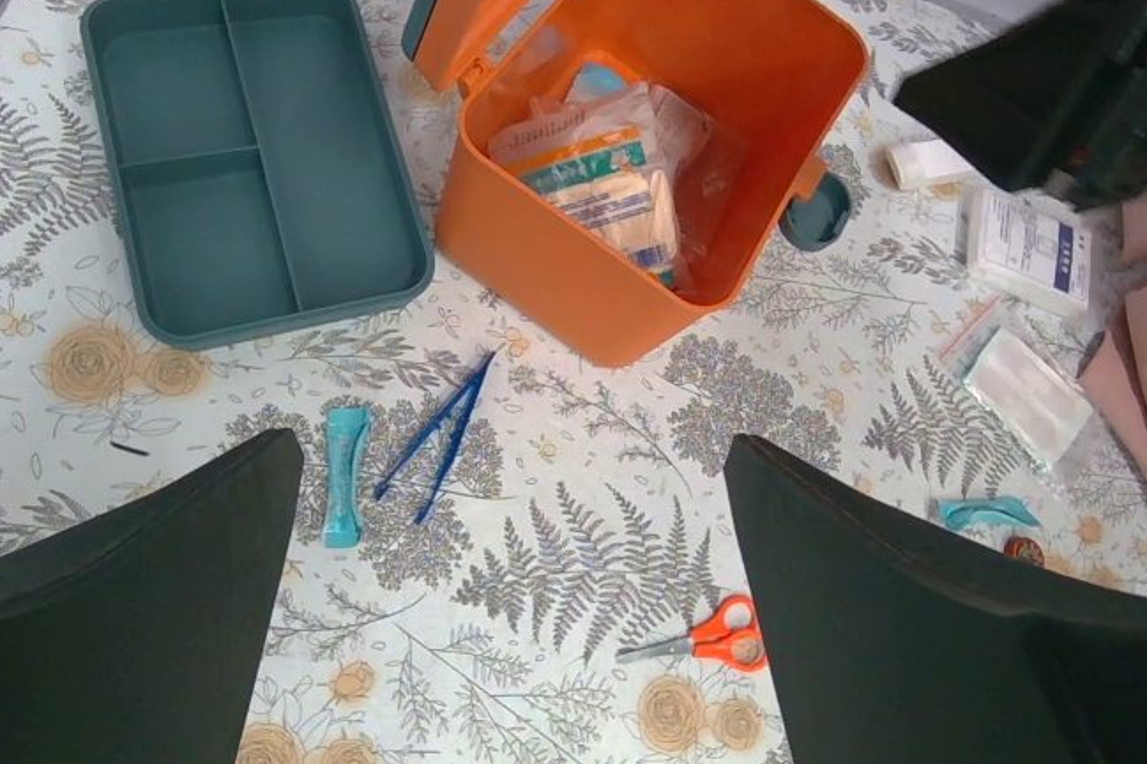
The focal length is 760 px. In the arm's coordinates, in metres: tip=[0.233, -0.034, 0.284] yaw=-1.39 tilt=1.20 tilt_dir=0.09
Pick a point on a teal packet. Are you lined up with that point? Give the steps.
Teal packet: at (349, 423)
Spot straight below the gripper: (396, 545)
Gap right in the picture: about -0.030 m
Gap up in the picture: about 0.064 m
Picture right, in the arm's axes = (cos(yaw), sin(yaw)) = (cos(-1.39), sin(-1.39)) = (0.180, -0.984)
Picture up, in the arm's axes = (-sin(yaw), cos(yaw)) = (0.984, 0.180)
Move = gap right * picture right + gap up * picture up = -0.030 * (0.180, -0.984) + 0.064 * (0.984, 0.180) = (0.058, 0.041) m
New position = tip + move = (0.233, -0.034) + (0.058, 0.041) = (0.291, 0.007) m
Distance to move = sqrt(0.058^2 + 0.041^2) = 0.071 m
Lined up (within 0.02 m)? 0.071 >= 0.02, so no
